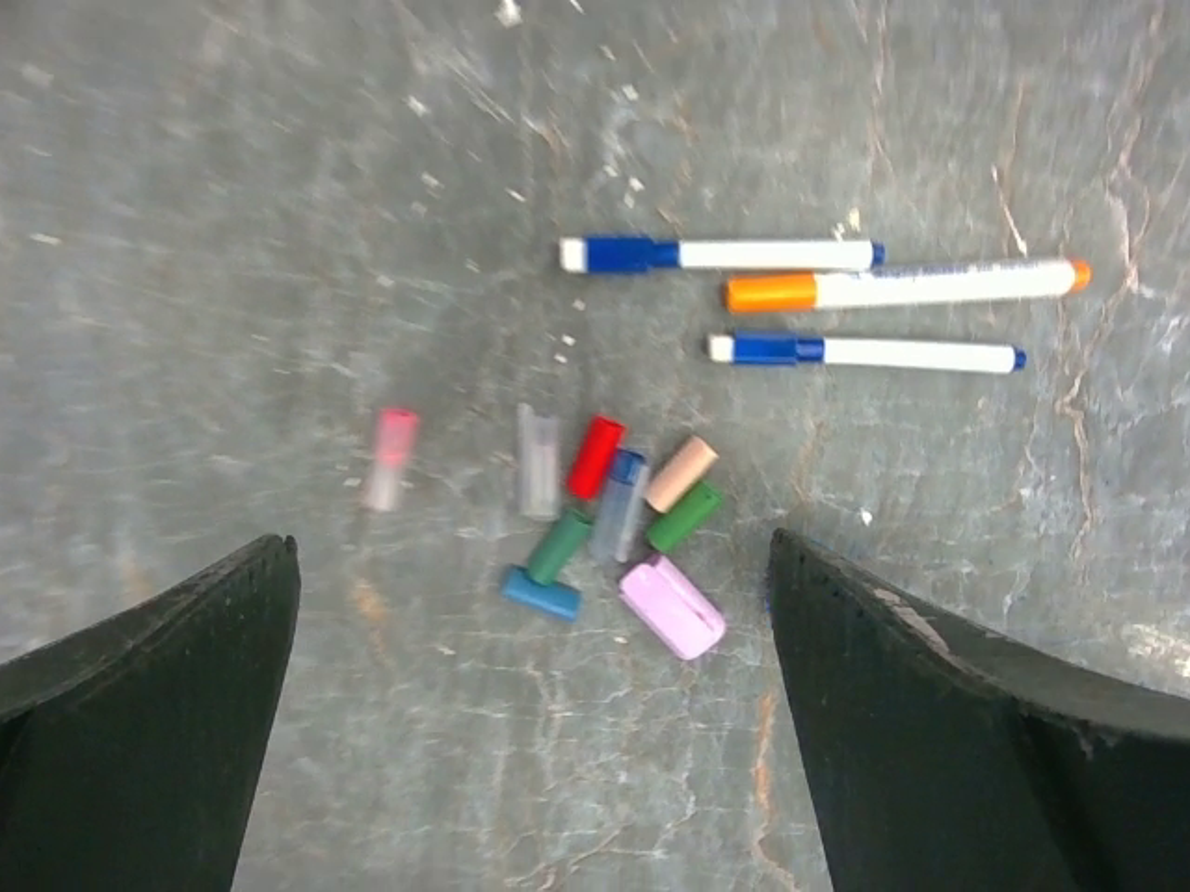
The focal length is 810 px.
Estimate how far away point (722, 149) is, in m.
0.284
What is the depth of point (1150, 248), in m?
0.278
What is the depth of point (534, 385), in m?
0.306
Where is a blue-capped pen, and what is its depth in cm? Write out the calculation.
Pixel: (612, 255)
Edge pixels: (560, 254), (884, 254)
Size in pixels = 884 - 560 = 324 px
Physical size: about 11.3 cm
Distance from the camera = focal length * physical size / size in pixels = 810 * 11.3 / 324 = 28.2 cm
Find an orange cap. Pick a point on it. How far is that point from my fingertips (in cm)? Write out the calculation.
Where the fingertips would meet: pixel (530, 549), depth: about 14.9 cm
Orange cap: pixel (761, 292), depth: about 28.4 cm
Ahead = object depth - fingertip depth = 28.4 - 14.9 = 13.5 cm
Right of the fingertips: about 8.0 cm
Down from the fingertips: about -7.4 cm
Distance = sqrt(ahead^2 + right^2 + down^2) = sqrt(13.5^2 + 8.0^2 + (-7.4)^2) = 17.3 cm
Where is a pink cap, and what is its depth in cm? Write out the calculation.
Pixel: (662, 595)
Edge pixels: (634, 569), (712, 646)
Size in pixels = sqrt((712 - 634)^2 + (646 - 569)^2) = 110 px
Physical size: about 4.2 cm
Distance from the camera = focal length * physical size / size in pixels = 810 * 4.2 / 110 = 30.9 cm
